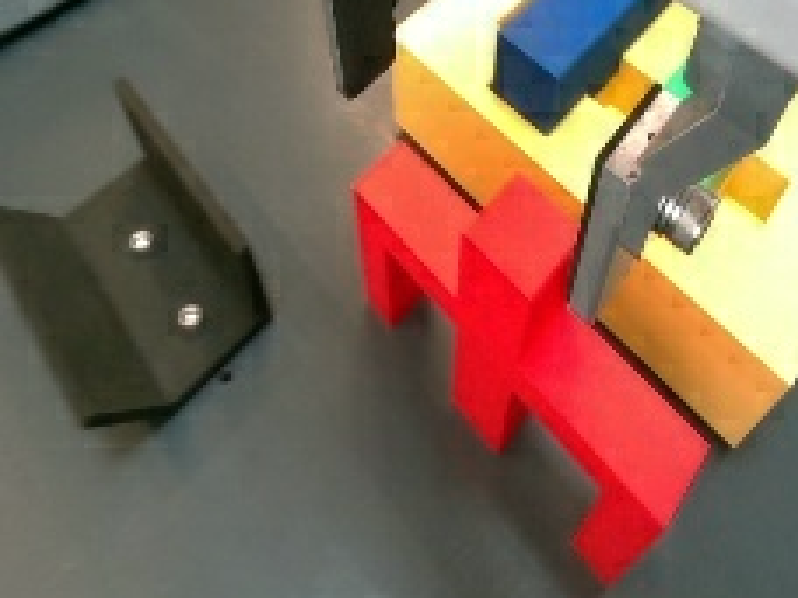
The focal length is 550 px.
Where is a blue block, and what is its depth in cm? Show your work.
Position in the image: (568, 43)
Opposite edges: (536, 0), (610, 74)
Size in pixels = √((610 - 536)² + (74 - 0)²) = 105 px
True size ≈ 5.0 cm
Distance from the camera = focal length × true size / size in pixels = 550 × 5.0 / 105 = 26.2 cm
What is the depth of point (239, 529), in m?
0.24
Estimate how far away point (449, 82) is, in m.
0.28
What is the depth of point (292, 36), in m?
0.38
